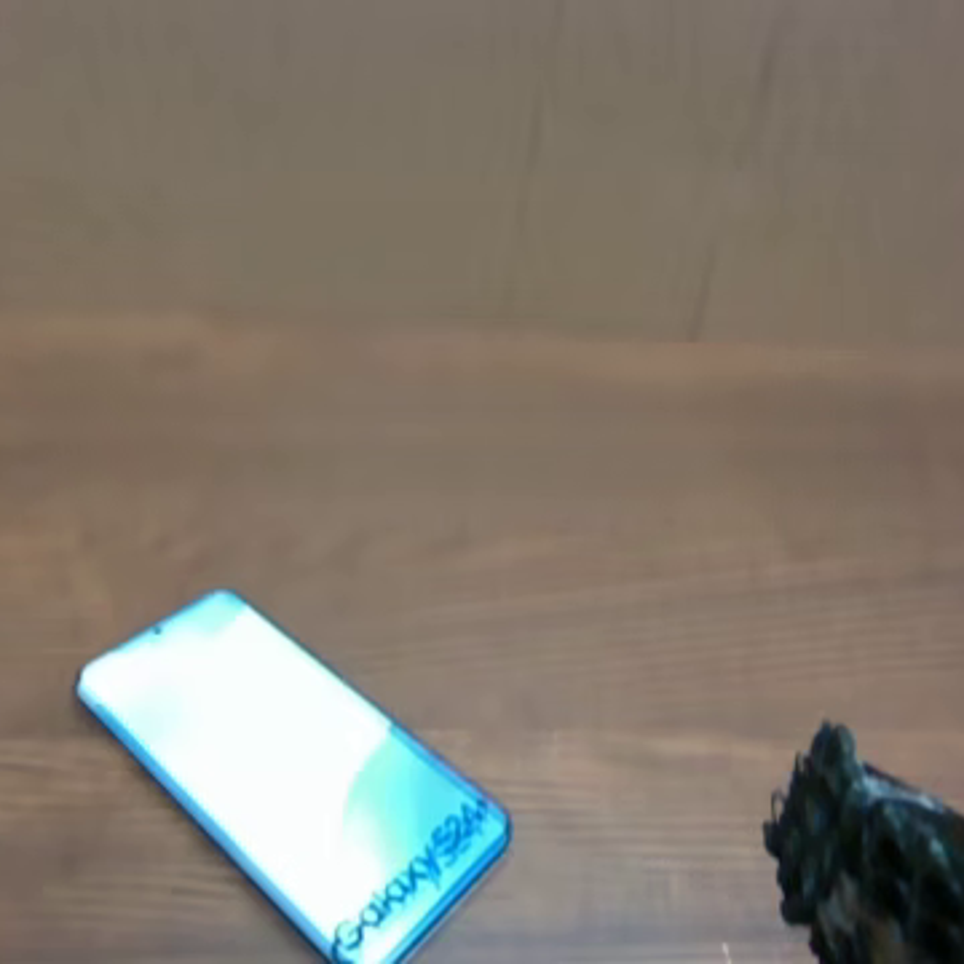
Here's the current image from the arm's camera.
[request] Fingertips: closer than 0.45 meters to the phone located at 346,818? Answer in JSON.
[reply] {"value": true}
